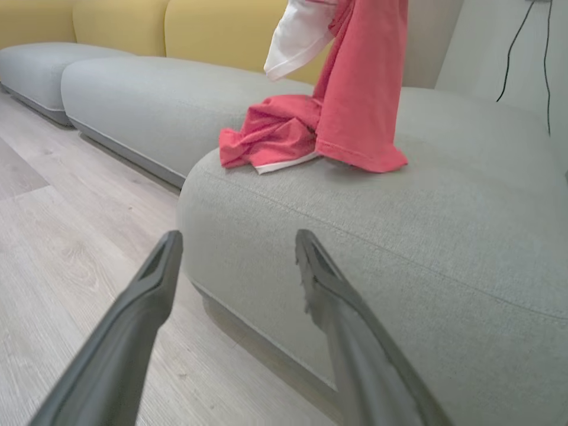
farther from lens, point (90, 23) or the seat near (403, 225) = point (90, 23)
farther from lens, point (242, 279) or point (106, 104) = point (106, 104)
farther from lens, point (436, 239) or point (39, 193) = point (39, 193)
farther from lens, point (6, 315) or point (80, 252) = point (80, 252)
distance between point (90, 23) and the seat near (403, 225) (metres) = 2.65
point (39, 193) distance from point (242, 279) (metres) = 0.93
